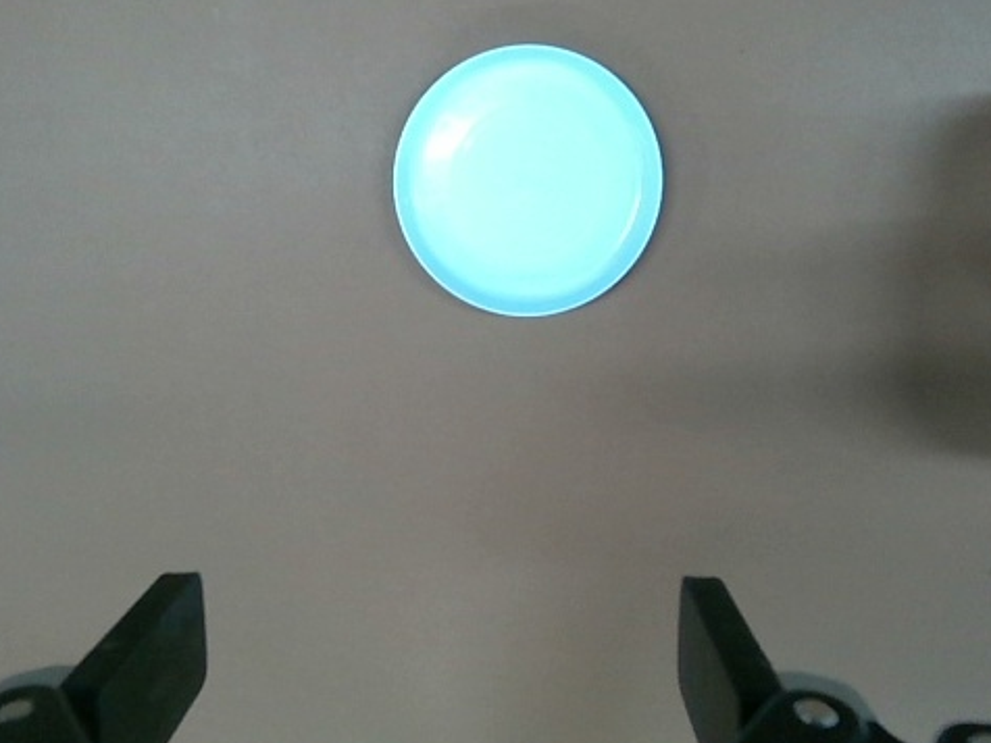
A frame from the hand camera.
Prompt: Quick check: width of the light blue plate in m?
Response: Approximately 0.185 m.

Prompt: How far does the light blue plate lie from the point of view of this shot in m?
Response: 0.566 m, roughly.

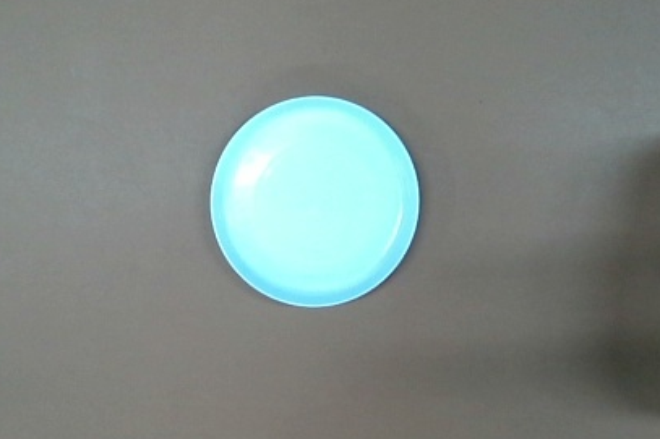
Prompt: How far does the light blue plate lie from the point of view of this shot in m?
Response: 0.568 m, roughly.

